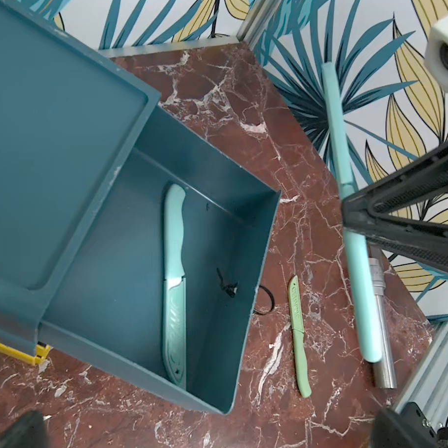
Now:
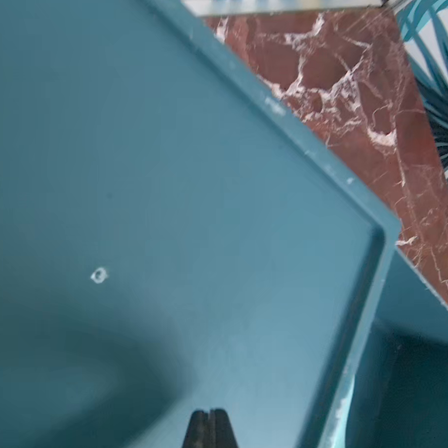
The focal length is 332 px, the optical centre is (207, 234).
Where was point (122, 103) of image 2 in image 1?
out of view
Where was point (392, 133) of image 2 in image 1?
[262, 124]
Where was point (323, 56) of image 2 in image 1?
[192, 77]
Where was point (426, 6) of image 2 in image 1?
[269, 37]
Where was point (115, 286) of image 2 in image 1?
out of view
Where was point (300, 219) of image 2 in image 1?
[87, 87]
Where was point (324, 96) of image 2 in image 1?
[198, 103]
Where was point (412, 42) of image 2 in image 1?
[269, 64]
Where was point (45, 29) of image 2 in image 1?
out of view
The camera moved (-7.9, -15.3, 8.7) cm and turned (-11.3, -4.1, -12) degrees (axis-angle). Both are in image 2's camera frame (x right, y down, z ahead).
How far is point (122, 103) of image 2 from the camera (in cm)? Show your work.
In image 1: out of view, so can't triangulate
Depth ≈ 10.6 cm
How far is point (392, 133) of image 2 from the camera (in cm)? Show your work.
In image 1: (262, 124)
Lens distortion: small, but non-square pixels can throw off triangulation
Depth ≈ 52.2 cm
